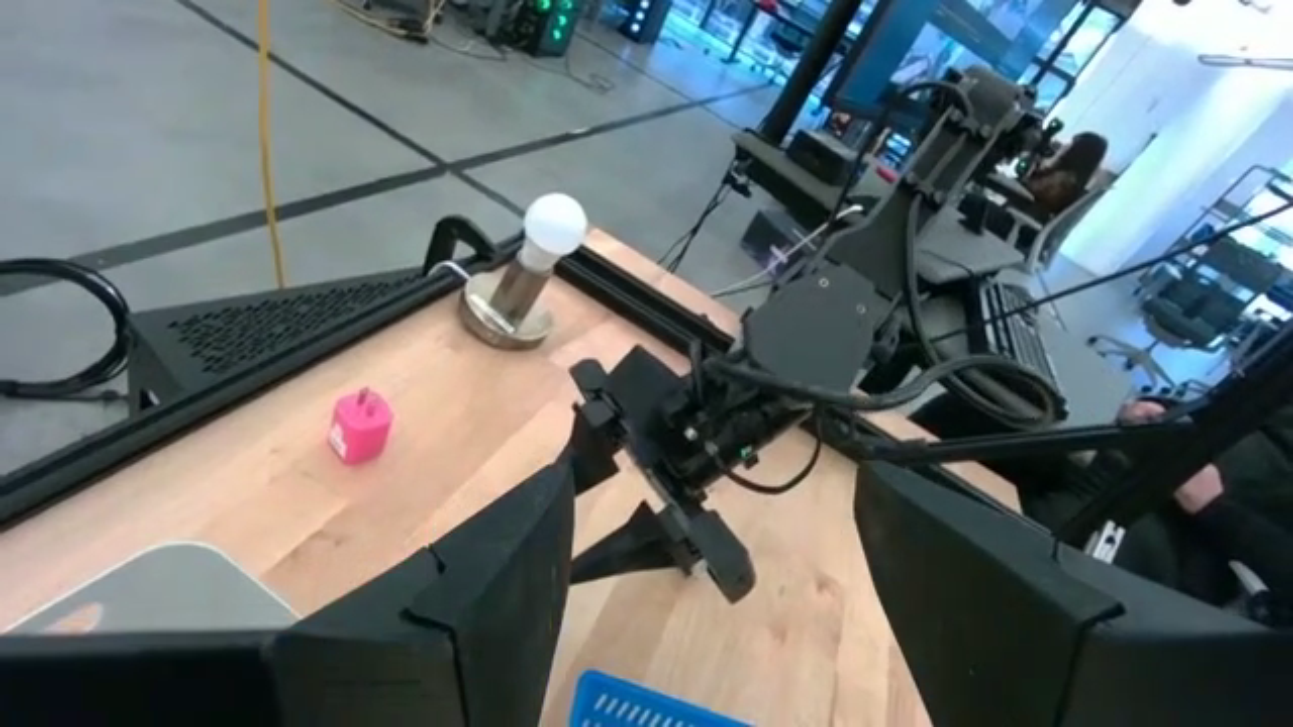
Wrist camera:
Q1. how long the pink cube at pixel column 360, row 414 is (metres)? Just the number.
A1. 0.054

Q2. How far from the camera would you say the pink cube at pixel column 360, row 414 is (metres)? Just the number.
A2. 0.463

